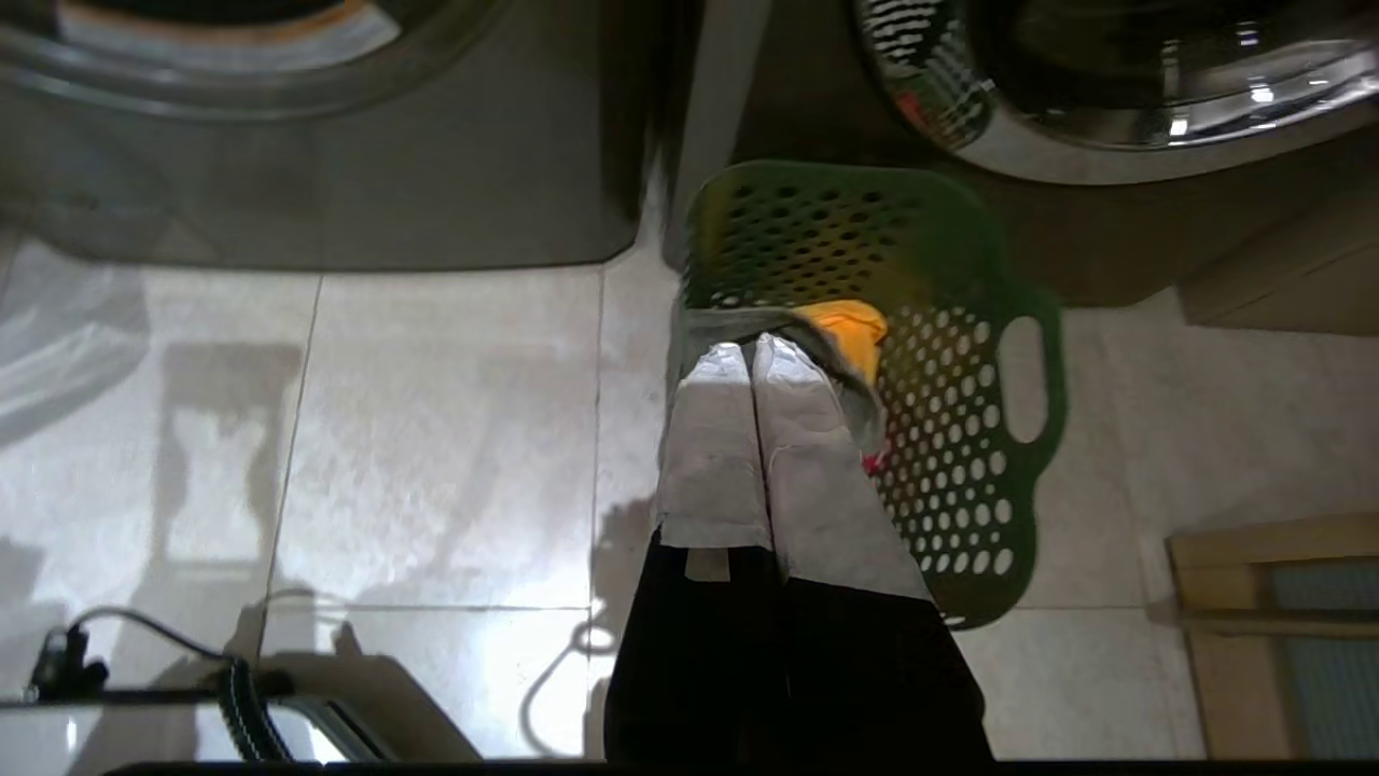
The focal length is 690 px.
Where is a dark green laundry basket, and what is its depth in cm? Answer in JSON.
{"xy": [811, 233], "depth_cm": 67.1}
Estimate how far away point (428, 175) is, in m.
0.655
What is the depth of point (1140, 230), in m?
0.717
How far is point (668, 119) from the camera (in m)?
0.658
